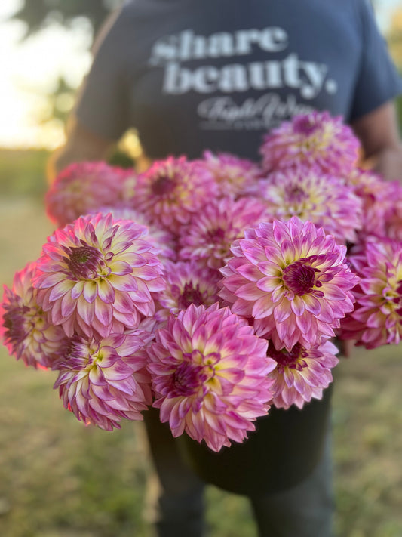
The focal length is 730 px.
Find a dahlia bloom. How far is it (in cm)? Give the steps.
Position in the image: (210, 374)
Edges: (191, 305), (229, 444)
Size in pixels = √((229 − 191)² + (444 − 305)²) = 144 px
Actual size ≈ 15.0 cm
Depth = focal length × actual size ÷ size in pixels = 730 × 15.0 ÷ 144 = 76.0 cm
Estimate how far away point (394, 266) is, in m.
0.864
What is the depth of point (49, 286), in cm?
79.9
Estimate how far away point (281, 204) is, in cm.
91.4
